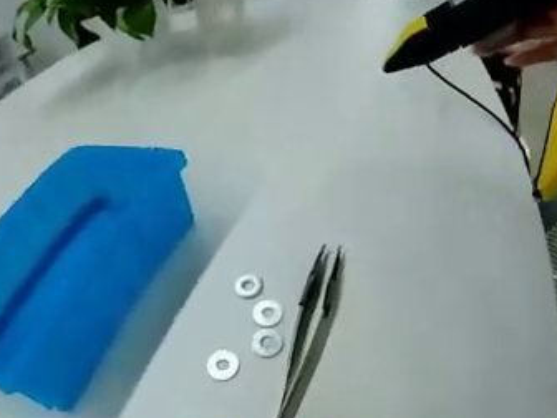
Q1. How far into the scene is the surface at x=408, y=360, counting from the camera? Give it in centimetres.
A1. Looks like 15.2 centimetres.

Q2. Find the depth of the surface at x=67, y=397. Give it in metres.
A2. Close to 0.138 metres.

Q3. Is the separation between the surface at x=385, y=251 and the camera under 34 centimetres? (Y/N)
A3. Y.

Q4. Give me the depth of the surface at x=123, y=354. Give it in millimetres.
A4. Its depth is about 167 millimetres.

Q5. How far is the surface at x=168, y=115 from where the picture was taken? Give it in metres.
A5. I'd estimate 0.383 metres.

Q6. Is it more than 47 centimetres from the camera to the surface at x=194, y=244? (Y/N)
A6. N.

